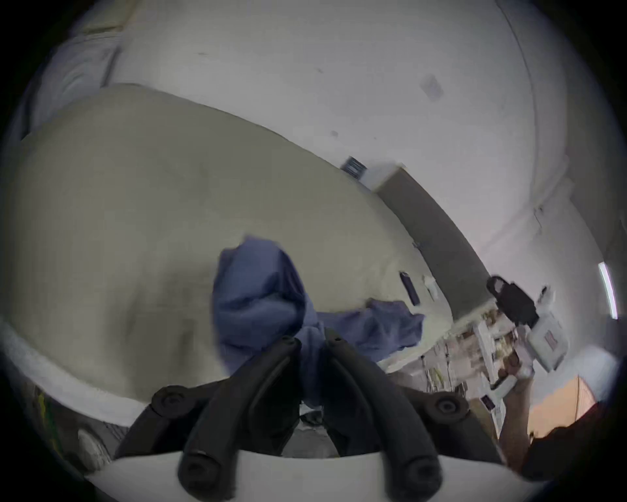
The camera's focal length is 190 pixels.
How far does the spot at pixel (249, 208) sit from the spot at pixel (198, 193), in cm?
12 cm
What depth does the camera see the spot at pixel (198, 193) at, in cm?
32 cm
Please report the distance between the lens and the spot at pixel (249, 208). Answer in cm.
39 cm
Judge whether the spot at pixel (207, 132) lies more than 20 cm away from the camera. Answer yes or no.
yes
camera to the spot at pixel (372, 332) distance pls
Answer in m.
0.33 m
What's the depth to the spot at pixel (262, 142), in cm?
72 cm
